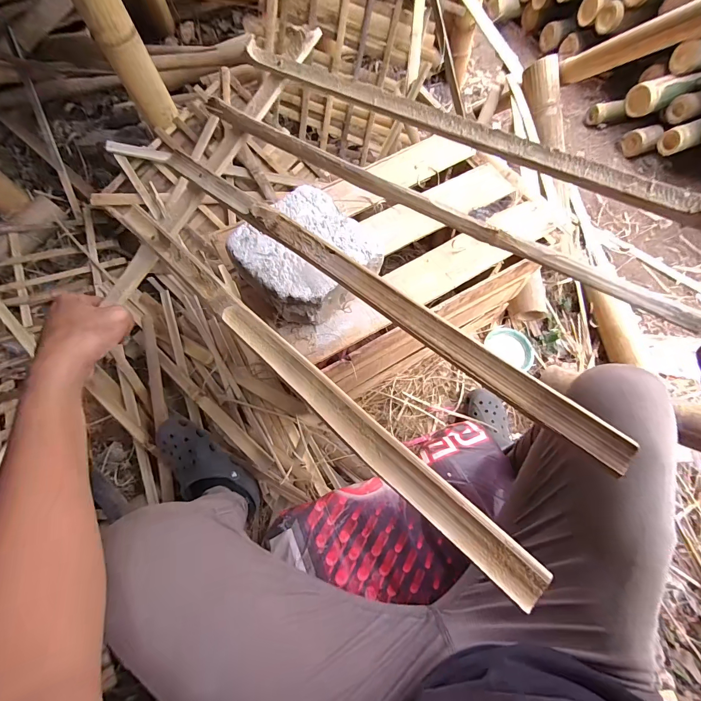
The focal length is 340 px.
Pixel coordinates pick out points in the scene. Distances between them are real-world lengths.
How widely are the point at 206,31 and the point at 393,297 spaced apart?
179.8 cm

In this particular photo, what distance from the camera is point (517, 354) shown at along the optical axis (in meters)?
0.929

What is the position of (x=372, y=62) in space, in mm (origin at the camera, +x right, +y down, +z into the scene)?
(63, -820, 975)

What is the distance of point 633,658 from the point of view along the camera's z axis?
349 millimetres

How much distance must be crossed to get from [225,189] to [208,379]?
0.595 metres

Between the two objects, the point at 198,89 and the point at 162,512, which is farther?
the point at 198,89

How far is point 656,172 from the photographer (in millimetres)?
1150

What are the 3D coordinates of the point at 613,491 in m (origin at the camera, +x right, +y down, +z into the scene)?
(0.296, 0.159, 0.387)

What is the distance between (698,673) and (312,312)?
1036mm

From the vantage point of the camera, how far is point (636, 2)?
41.76 inches

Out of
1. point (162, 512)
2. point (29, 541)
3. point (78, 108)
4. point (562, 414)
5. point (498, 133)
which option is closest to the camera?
point (562, 414)

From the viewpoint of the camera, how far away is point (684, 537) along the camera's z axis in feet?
2.550

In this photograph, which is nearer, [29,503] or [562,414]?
[562,414]

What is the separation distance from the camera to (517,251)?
10.72 inches

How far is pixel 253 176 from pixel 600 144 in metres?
1.204

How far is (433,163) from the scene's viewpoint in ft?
2.379

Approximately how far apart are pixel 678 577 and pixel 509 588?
93.0cm

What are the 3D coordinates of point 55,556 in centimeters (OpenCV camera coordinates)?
(-21.8, 15.2, 25.3)

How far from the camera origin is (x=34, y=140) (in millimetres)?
1180

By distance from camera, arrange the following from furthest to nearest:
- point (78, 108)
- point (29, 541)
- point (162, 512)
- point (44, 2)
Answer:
point (78, 108), point (44, 2), point (162, 512), point (29, 541)

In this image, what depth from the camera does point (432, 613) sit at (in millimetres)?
429

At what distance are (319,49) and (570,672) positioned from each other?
133.6 centimetres

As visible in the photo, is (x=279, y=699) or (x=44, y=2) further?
(x=44, y=2)
